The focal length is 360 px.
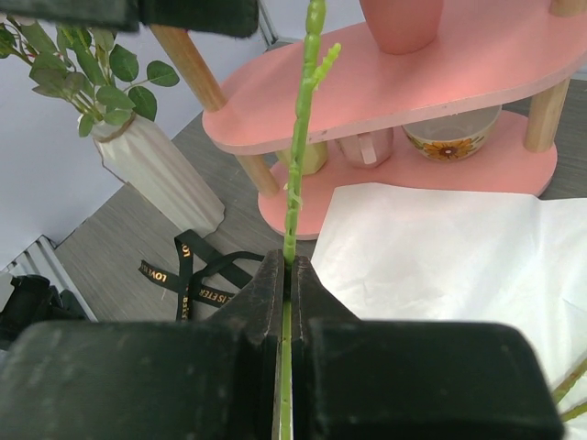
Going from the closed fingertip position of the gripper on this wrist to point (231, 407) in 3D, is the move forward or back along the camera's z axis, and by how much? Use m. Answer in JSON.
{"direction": "back", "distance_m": 0.109}

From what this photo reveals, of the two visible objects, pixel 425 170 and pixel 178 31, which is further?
pixel 425 170

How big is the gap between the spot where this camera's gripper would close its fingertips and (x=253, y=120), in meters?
0.269

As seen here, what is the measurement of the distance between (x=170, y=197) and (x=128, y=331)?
1.655 ft

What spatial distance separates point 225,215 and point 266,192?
0.103 m

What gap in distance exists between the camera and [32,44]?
35.4 cm

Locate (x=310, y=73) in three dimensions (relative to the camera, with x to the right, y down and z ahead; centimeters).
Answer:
(0.5, -4.4, 10.9)

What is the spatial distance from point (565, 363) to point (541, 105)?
25.8 centimetres

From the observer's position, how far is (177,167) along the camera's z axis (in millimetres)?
497

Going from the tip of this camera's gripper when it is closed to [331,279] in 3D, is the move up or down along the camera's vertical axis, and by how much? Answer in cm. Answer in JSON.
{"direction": "down", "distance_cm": 5.4}

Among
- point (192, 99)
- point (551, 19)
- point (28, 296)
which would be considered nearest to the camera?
point (551, 19)

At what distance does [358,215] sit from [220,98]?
0.220 meters

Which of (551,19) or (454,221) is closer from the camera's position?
(551,19)

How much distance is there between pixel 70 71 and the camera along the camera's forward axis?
386 mm

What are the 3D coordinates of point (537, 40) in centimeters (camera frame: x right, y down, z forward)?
(20.8, -15.3, 30.4)

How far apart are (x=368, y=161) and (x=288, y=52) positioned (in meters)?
0.168

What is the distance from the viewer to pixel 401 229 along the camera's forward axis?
1.430ft

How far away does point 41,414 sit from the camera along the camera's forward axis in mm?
29

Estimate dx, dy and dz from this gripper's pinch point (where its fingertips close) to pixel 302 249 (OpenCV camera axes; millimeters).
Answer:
(13, 24, 351)

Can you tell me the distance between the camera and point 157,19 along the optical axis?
12.7cm

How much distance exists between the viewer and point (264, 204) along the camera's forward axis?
539mm

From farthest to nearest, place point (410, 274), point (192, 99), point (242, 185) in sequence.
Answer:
1. point (192, 99)
2. point (242, 185)
3. point (410, 274)

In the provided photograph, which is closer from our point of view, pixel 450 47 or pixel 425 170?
pixel 450 47

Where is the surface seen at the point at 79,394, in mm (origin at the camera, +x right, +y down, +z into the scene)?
(-18, 15, 30)

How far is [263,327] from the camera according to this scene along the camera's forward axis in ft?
0.241

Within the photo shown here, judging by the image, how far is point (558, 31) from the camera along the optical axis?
11.86 inches

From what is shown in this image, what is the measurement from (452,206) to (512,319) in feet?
0.455
